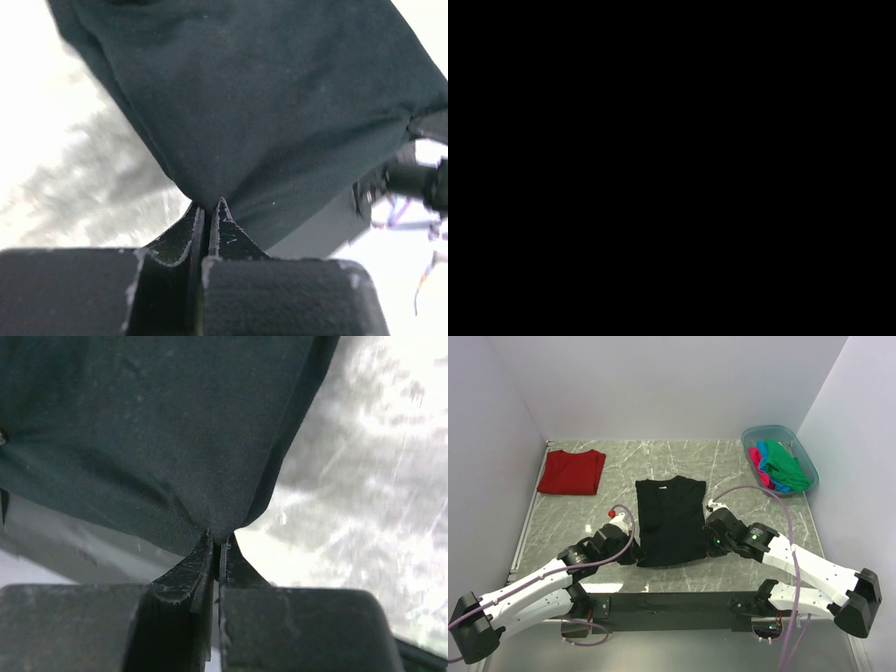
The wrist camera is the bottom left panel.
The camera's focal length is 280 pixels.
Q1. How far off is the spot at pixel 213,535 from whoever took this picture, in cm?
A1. 13.3 cm

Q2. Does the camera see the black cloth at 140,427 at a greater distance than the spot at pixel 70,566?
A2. no

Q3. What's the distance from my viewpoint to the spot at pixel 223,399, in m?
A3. 0.212 m

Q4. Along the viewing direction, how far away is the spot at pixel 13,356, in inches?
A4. 9.1 in

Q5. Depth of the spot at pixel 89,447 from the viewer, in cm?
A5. 23.9 cm

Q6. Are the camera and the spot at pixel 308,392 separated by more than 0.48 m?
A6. no

